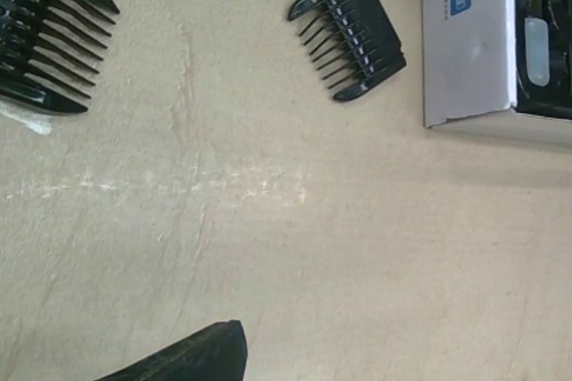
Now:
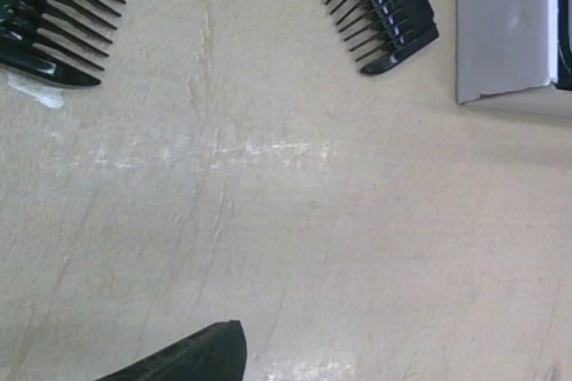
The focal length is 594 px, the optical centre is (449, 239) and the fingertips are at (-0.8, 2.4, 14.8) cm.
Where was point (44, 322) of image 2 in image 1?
[31, 337]
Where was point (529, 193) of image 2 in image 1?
[495, 212]
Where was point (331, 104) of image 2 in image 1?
[306, 129]
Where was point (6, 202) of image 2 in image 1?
out of view
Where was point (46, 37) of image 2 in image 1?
[37, 68]
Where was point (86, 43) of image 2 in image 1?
[74, 73]
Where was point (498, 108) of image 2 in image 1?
[463, 131]
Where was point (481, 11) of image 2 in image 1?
[445, 42]
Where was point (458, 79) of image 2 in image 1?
[425, 104]
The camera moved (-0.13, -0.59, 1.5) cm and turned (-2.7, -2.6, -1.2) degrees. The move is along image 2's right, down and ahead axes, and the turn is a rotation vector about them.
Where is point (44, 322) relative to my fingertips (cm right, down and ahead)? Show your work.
Same point in image 1: (31, 337)
Lens distortion: small
Without the rotation = (31, 337) rotated by (2.7, 2.6, 1.2) degrees = (71, 298)
Disparity in x = 71 - 44 = 27 px
Pixels from centre = 71 - 449 = -378 px
Depth = (focal length × move right - pixels from centre × move ahead) / disparity = (594 × (-0.13) - (-378) × 1.5) / 27 = (-77.22 - (-567)) / 27 = 489.78 / 27 = 18.1 cm
Right of the camera ≈ -12.5 cm
Down from the camera ≈ 2.5 cm
Offset = (right, down, depth) - fingertips = (-12.5, 2.5, 18.1) - (-0.8, 2.4, 14.8) = (-11.7, 0.1, 3.3) cm
Between the fingers? no
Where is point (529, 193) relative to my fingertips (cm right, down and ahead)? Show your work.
Same point in image 1: (495, 212)
Lens distortion: small
Without the rotation = (495, 212) rotated by (2.7, 2.6, 1.2) degrees = (523, 185)
Disparity in y = 185 - 193 = -8 px, too small to triangulate
Depth ≈ 32.6 cm
Right of the camera = (x - centre x) × depth / focal length = (529 - 449) × 32.6 / 594 = 4.4 cm
Down from the camera = (y - centre y) × depth / focal length = (193 - 239) × 32.6 / 594 = -2.5 cm
Offset = (right, down, depth) - fingertips = (4.4, -2.5, 32.6) - (-0.8, 2.4, 14.8) = (5.2, -4.9, 17.8) cm
Between the fingers? no
